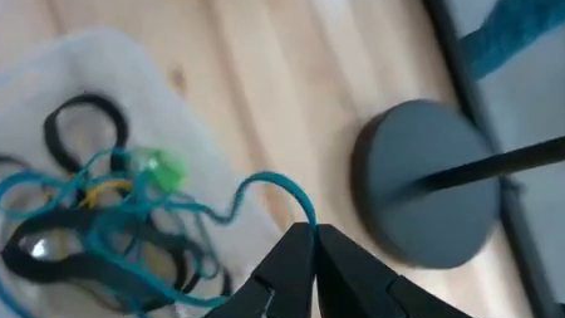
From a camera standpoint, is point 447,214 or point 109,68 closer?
point 109,68

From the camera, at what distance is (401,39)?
1.366 ft

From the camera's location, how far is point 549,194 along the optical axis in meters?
1.803

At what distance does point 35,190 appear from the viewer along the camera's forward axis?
0.248 m

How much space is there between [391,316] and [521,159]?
0.875 ft

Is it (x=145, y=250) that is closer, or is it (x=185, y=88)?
(x=145, y=250)

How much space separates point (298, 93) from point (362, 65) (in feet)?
0.256

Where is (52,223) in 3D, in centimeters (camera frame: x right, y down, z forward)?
(-12.1, 3.4, 21.2)

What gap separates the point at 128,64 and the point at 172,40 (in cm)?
3.9

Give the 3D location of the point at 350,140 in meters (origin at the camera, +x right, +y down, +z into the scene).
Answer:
(0.060, -0.016, 0.363)

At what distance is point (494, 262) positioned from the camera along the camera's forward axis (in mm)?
401

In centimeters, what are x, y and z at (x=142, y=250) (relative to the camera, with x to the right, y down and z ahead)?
(-8.4, 5.5, 24.5)

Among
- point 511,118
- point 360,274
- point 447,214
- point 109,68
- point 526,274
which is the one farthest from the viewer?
point 511,118

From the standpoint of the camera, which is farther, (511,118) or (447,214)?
(511,118)

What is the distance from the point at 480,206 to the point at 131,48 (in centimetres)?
32.5

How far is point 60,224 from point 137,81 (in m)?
0.123

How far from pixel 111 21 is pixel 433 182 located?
0.285 m

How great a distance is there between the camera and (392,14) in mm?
419

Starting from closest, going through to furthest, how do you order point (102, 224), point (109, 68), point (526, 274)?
point (102, 224), point (109, 68), point (526, 274)

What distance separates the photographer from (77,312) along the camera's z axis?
9.58 inches

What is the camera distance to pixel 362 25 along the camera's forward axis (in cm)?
39.8

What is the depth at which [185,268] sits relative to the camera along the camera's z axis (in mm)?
262

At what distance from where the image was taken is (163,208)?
10.35 inches
